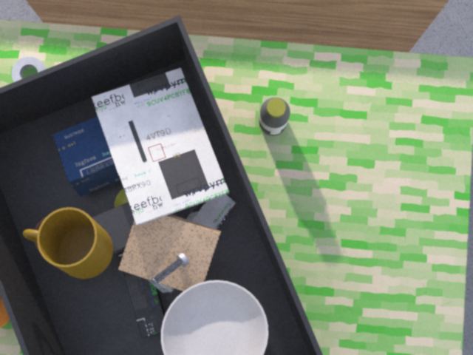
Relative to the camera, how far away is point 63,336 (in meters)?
1.416

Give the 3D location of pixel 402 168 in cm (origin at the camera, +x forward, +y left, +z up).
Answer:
(145.2, -29.0, 1.5)

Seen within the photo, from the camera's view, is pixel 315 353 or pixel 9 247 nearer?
pixel 315 353

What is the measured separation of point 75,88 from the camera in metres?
1.374

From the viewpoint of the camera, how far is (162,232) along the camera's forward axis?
1.290 metres

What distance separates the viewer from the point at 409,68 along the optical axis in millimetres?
1473

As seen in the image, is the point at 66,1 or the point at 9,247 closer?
the point at 9,247

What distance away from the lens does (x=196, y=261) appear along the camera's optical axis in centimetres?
129.3

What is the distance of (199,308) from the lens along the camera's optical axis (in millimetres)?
1301

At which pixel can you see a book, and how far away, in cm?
(159, 146), 130.5 cm

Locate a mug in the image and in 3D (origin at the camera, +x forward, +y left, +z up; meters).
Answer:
[73,242], at (1.304, 0.256, -0.103)

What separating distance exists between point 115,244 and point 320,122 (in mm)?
424

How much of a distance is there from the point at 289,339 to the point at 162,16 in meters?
0.972

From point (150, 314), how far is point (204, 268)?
0.509ft

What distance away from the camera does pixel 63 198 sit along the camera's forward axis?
4.734ft

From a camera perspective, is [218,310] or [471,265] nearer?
[218,310]

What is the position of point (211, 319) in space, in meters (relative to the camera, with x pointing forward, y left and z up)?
(1.300, 0.040, -0.223)

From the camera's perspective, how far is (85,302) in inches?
56.00

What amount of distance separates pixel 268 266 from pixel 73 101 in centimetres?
44.4
